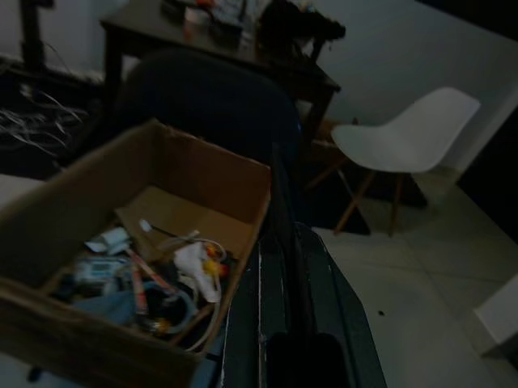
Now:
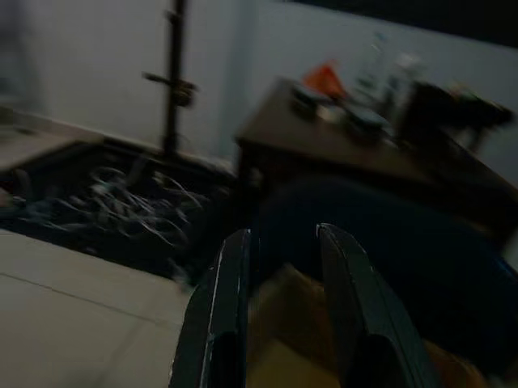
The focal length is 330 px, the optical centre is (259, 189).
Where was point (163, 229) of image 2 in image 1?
[40, 140]
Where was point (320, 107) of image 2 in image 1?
[187, 10]
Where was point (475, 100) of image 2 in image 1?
[315, 14]
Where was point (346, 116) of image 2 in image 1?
[209, 19]
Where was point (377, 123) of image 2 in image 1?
[234, 25]
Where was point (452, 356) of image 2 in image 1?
[265, 165]
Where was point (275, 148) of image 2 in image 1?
[140, 35]
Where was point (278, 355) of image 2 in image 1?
[152, 194]
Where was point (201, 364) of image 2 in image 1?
on the gripper
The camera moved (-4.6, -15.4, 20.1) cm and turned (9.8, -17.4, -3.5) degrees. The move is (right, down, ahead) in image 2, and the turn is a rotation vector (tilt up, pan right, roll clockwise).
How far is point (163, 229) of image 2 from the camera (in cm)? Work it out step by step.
Match in image 1: (40, 140)
Lens distortion: small
Corrected for the turn = (40, 140) rotated by (-9.8, 17.4, 3.5) degrees = (166, 191)
Disparity in y = 191 − 229 = -38 px
Pixels from centre = 191 − 189 = 2 px
Depth = (focal length × move down − pixels from centre × move ahead) / disparity = (330 × (-15.4) − 2 × 20.1) / (-38) = (-5082 − 40.2) / (-38) = -5122.2 / (-38) = 134.8 cm
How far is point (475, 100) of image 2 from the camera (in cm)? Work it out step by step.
Match in image 1: (315, 14)
Lens distortion: small
Corrected for the turn = (315, 14) rotated by (-9.8, 17.4, 3.5) degrees = (428, 74)
Disparity in x = 428 − 475 = -47 px
Pixels from centre = 428 − 259 = 169 px
Depth = (focal length × move right − pixels from centre × move ahead) / disparity = (330 × (-4.6) − 169 × 20.1) / (-47) = (-1518 − 3396.9) / (-47) = -4914.9 / (-47) = 104.6 cm
